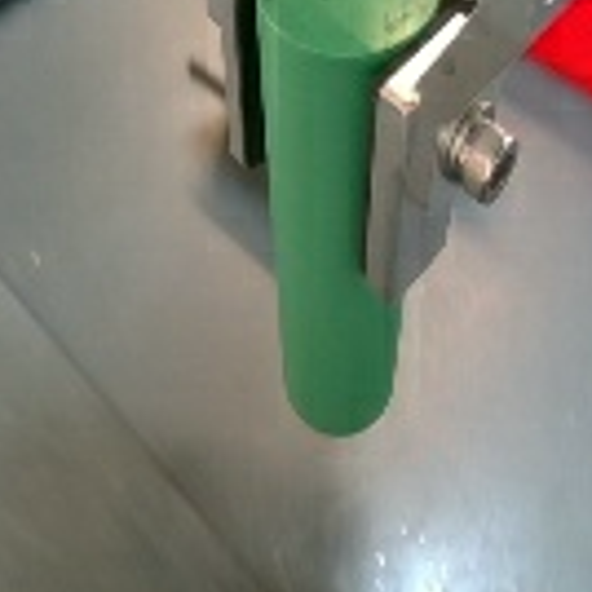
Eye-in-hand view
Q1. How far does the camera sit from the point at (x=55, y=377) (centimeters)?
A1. 28.5 centimeters

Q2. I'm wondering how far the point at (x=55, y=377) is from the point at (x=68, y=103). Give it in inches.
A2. 6.6 inches

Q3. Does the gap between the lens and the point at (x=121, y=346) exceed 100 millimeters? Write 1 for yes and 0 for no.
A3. 1

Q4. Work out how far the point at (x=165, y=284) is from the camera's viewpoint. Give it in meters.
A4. 0.335 meters

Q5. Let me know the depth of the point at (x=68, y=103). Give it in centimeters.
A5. 40.6 centimeters

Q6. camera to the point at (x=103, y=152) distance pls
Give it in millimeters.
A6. 384 millimeters

